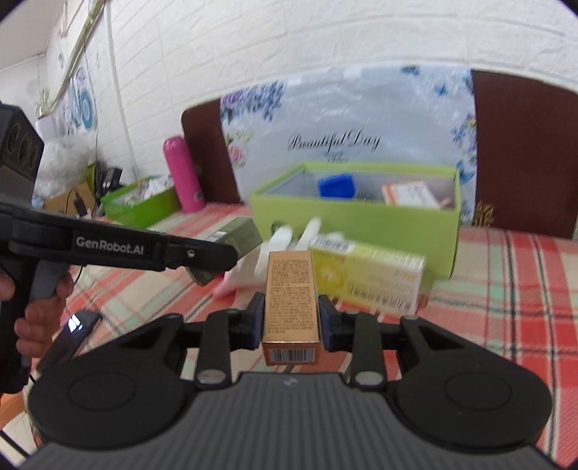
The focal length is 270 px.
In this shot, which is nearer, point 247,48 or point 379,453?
point 379,453

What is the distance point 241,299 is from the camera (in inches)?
12.41

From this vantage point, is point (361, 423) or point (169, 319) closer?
point (361, 423)

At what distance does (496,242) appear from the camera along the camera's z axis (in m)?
0.30

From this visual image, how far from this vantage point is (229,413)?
0.04 m

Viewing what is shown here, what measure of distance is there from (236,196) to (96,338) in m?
0.43

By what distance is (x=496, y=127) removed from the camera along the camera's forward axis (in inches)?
10.83

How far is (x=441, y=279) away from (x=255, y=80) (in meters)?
0.47

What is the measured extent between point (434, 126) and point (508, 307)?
0.869 ft

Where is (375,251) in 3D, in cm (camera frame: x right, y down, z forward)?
(8.1, 1.7, 24.3)

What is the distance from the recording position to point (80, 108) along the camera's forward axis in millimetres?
973

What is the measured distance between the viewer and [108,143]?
92.2cm

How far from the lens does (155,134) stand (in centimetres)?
71.9

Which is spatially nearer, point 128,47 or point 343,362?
point 343,362

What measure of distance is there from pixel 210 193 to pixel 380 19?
0.55m

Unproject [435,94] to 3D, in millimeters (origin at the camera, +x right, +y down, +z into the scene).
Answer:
(209, -199, 305)

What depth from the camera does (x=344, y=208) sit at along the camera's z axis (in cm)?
29.6

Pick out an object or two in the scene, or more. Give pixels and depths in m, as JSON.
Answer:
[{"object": "green box wall", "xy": [354, 221], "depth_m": 0.298}, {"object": "yellow-green carton", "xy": [365, 277], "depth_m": 0.249}, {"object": "tan box", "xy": [292, 307], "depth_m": 0.123}]
